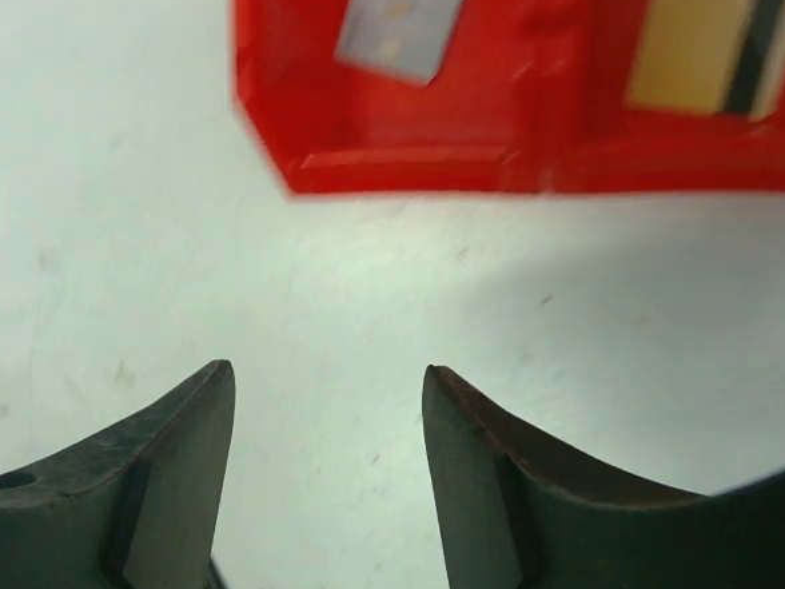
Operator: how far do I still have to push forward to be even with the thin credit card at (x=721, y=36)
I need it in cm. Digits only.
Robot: 13.5
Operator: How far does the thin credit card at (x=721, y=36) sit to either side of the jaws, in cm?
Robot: 15.0 to the right
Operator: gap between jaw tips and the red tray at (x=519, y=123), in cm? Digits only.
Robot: 13.6
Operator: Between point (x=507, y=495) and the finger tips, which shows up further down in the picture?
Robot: point (x=507, y=495)
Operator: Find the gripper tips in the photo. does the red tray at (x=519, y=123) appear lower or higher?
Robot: higher
